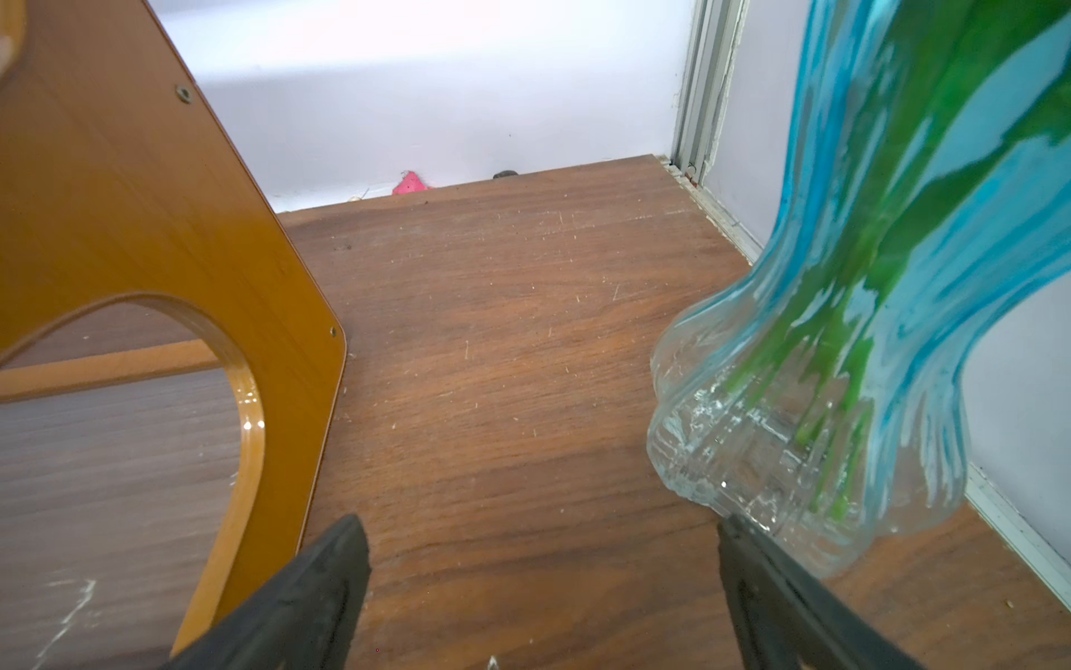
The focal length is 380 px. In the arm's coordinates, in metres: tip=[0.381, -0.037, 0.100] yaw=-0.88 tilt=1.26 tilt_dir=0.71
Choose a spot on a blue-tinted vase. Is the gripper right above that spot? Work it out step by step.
Blue-tinted vase: pixel (870, 360)
Going straight down, the gripper lands at: (554, 617)
Gap right in the picture ≈ 0.102 m
Gap up in the picture ≈ 0.044 m
Picture right, in the arm's axes = (cos(yaw), sin(yaw)) = (cos(-0.88), sin(-0.88)) = (0.637, -0.771)
Picture up, in the arm's axes = (-sin(yaw), cos(yaw)) = (0.771, 0.637)
Move = gap right * picture right + gap up * picture up = 0.102 * (0.637, -0.771) + 0.044 * (0.771, 0.637) = (0.099, -0.051) m
Goal = tip + move = (0.381, -0.037) + (0.099, -0.051) = (0.480, -0.088) m
Length of the move = sqrt(0.099^2 + (-0.051)^2) = 0.111 m
Lined up (within 0.02 m)? 0.111 >= 0.02, so no
